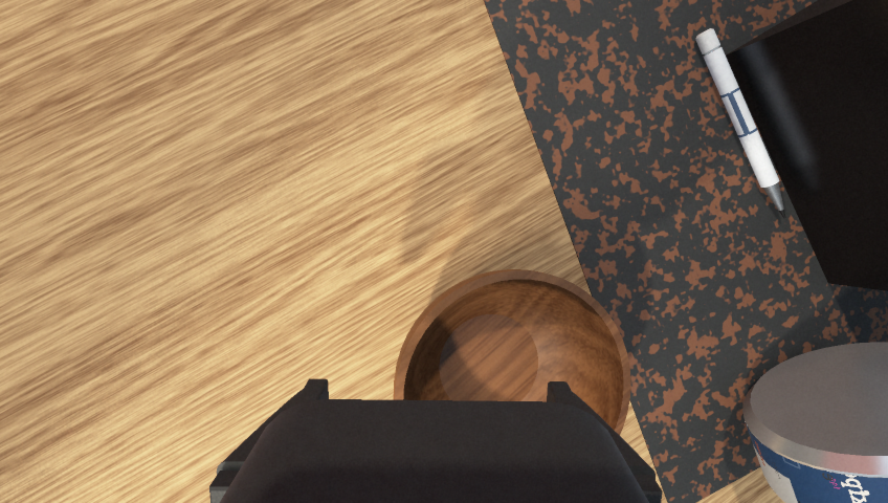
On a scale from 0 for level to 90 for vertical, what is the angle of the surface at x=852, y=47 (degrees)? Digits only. 90
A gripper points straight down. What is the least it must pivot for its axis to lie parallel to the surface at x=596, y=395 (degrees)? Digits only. 17
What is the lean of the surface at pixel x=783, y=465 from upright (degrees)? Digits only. 2
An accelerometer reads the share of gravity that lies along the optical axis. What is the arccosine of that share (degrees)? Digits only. 11
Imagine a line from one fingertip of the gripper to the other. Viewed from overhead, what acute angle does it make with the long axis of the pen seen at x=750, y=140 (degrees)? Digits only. 60
